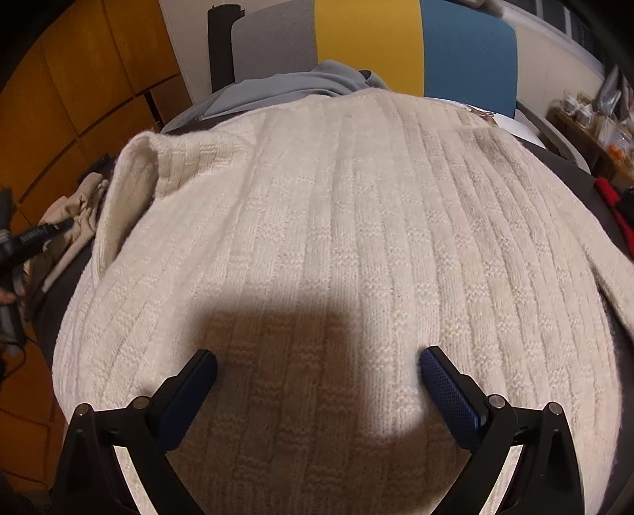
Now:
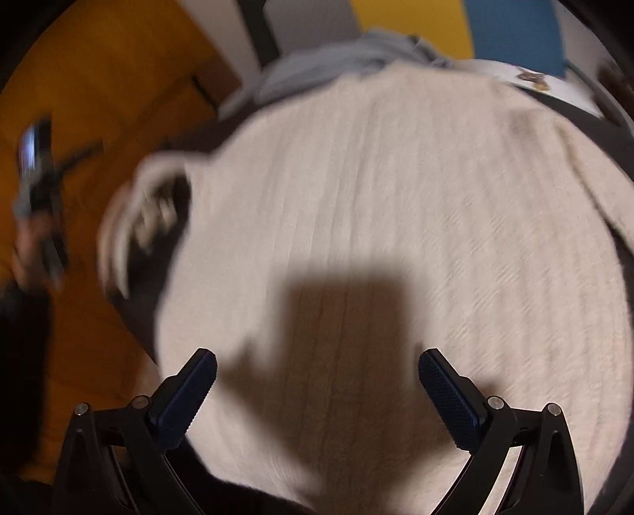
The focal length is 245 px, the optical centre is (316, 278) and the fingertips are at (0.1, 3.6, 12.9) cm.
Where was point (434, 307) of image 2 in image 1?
[427, 301]
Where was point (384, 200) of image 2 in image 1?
[364, 194]
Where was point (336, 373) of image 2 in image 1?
[322, 377]
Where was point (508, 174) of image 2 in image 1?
[482, 177]
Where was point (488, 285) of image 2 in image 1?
[476, 279]
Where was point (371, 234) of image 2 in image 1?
[353, 225]
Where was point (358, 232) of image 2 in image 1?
[338, 221]
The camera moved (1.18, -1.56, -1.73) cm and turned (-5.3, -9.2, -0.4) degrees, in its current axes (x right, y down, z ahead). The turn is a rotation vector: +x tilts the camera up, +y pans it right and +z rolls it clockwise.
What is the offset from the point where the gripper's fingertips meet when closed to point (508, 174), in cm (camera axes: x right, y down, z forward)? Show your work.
Match in image 1: (482, 177)
Lens distortion: too large to triangulate
Depth by eye ≈ 16.7 cm
Right of the camera ≈ 18.8 cm
Down from the camera ≈ -10.2 cm
From the fingertips = (right, down, depth) − fingertips = (18.8, -10.2, 16.7) − (0.1, 3.6, 12.9) = (18.7, -13.8, 3.8) cm
Between the fingers? no
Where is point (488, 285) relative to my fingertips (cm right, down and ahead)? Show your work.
Match in image 1: (476, 279)
Lens distortion: large, but it has little effect on this depth
Corrected for the turn = (476, 279) rotated by (5.3, 9.2, 0.4) degrees = (540, 256)
Parallax in x = 540 − 488 = 52 px
Pixels from centre = 540 − 316 = 224 px
Depth = (focal length × move right − pixels from centre × move ahead) / parallax = (245 × 1.18 − 224 × (-1.73)) / 52 = (289.1 − (-387.52)) / 52 = 676.62 / 52 = 13.0 cm
Right of the camera ≈ 11.2 cm
Down from the camera ≈ 0.5 cm
From the fingertips = (right, down, depth) − fingertips = (11.2, 0.5, 13.0) − (0.1, 3.6, 12.9) = (11.1, -3.1, 0.1) cm
Between the fingers? no
